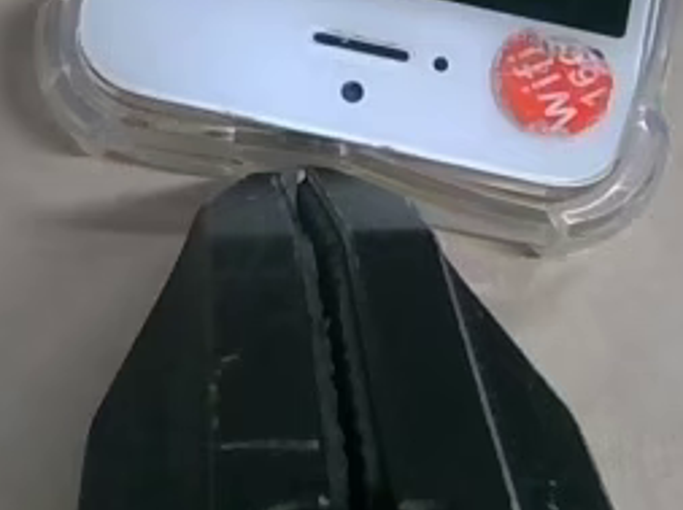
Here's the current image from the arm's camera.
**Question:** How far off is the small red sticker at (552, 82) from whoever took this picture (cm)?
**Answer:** The depth is 10 centimeters.

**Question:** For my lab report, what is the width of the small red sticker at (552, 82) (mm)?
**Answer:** 12 millimeters or so.

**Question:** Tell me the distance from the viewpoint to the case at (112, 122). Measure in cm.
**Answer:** Roughly 10 centimeters.

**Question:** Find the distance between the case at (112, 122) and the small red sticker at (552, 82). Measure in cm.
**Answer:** Close to 4 centimeters.

